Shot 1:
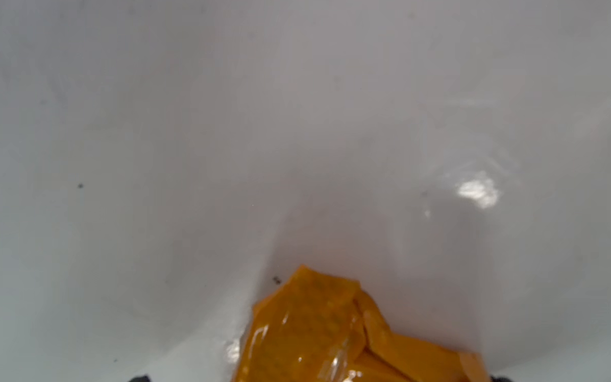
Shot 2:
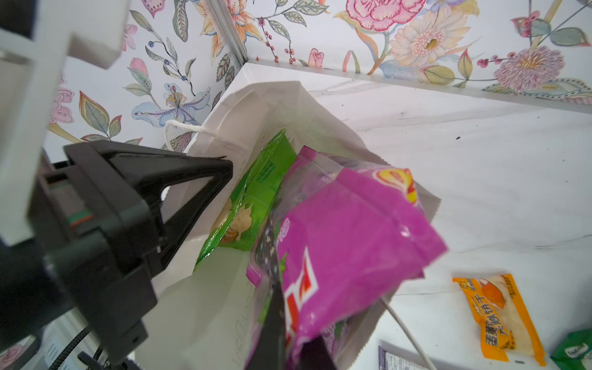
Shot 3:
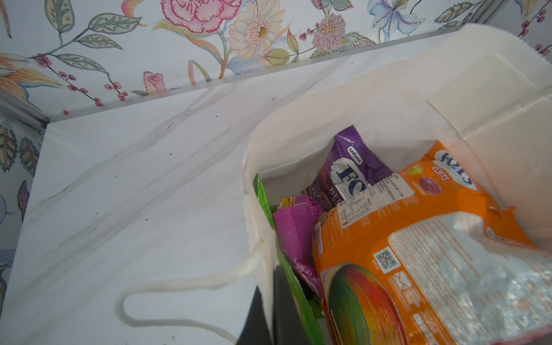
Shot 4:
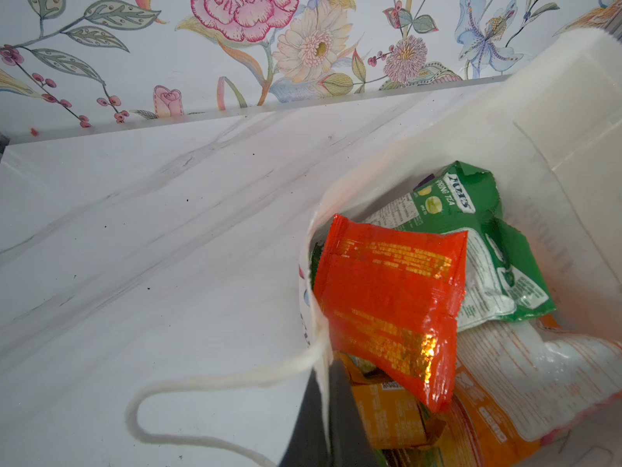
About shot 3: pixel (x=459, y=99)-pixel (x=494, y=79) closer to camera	Pixel (x=494, y=79).
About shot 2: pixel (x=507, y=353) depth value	264 millimeters.
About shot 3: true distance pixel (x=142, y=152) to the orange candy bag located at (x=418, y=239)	464 millimeters.
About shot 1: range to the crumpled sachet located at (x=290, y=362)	85 millimeters.
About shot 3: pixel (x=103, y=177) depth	381 millimeters.
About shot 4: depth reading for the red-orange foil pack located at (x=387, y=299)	149 millimeters.
